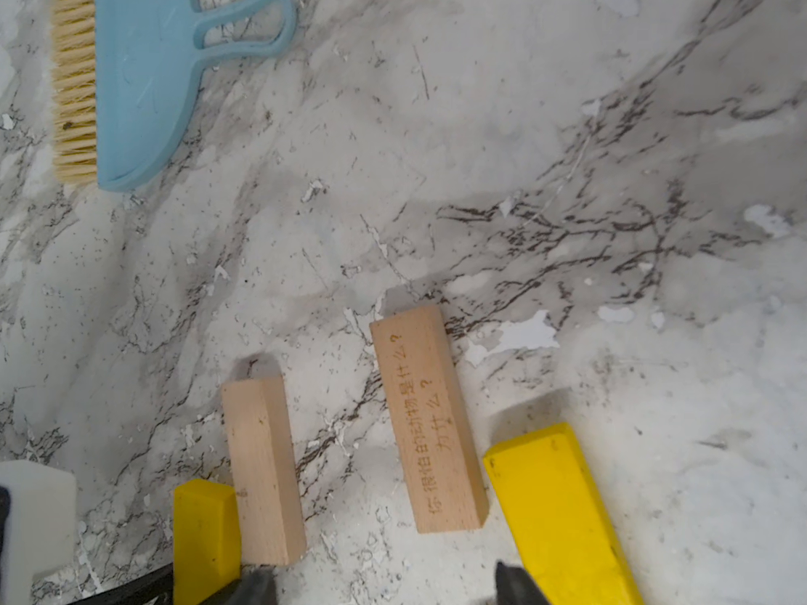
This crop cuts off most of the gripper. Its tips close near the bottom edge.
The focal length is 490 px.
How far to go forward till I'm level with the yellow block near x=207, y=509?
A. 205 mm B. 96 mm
B
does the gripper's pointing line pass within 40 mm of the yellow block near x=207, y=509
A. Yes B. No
B
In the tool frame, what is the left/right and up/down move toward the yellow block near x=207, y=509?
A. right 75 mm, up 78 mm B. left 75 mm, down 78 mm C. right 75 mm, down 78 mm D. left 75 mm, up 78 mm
B
